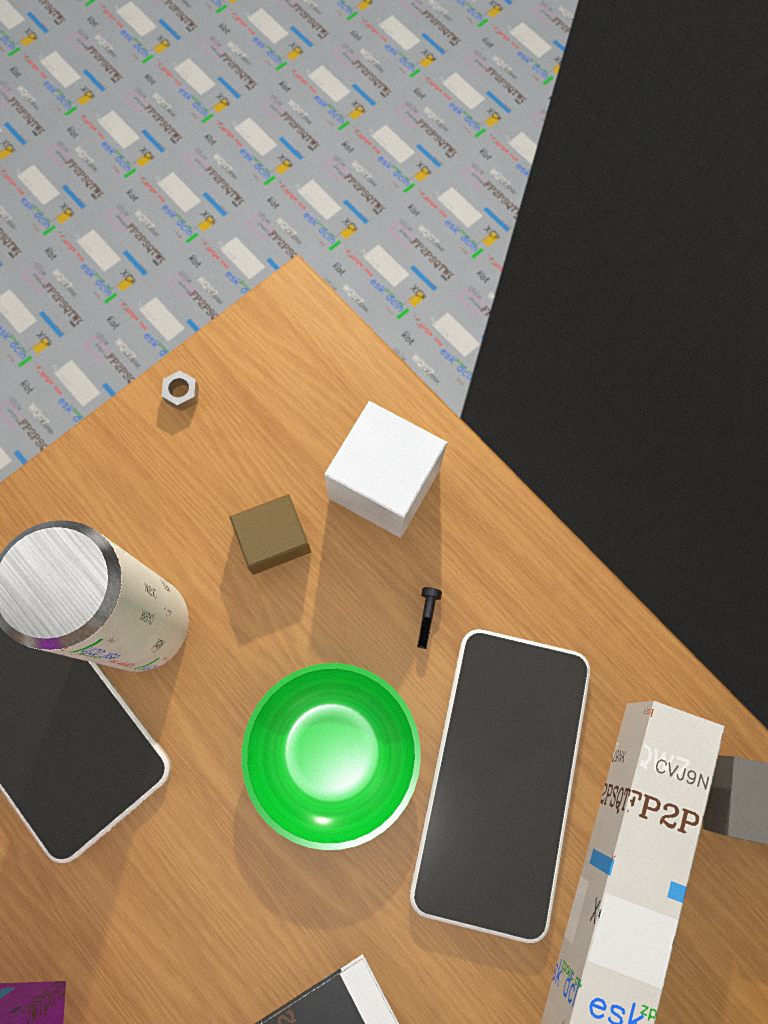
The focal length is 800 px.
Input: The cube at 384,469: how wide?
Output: About 52 mm, judging by the image.
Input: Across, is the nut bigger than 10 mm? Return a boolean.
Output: true
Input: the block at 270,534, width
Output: 35 mm wide.
